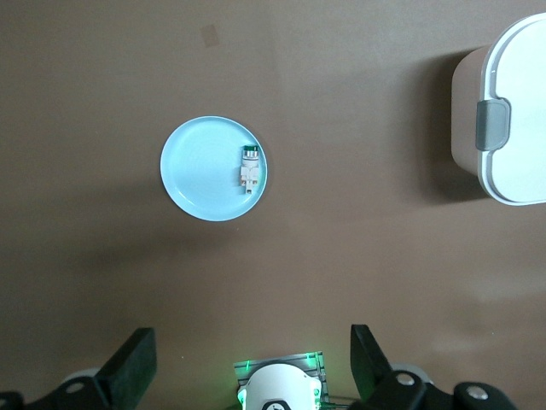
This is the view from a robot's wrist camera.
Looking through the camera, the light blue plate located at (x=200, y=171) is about 23.1 inches away.
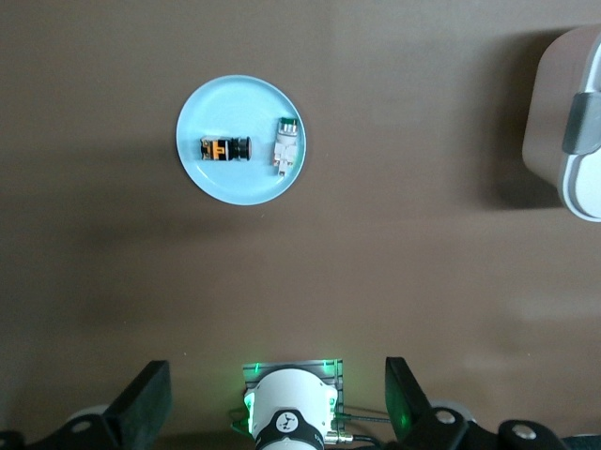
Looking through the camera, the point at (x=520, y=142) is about 21.3 inches away.
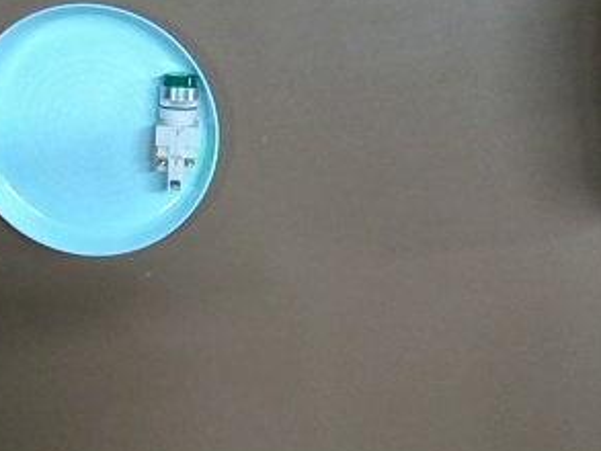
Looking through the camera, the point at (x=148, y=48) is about 22.1 inches away.
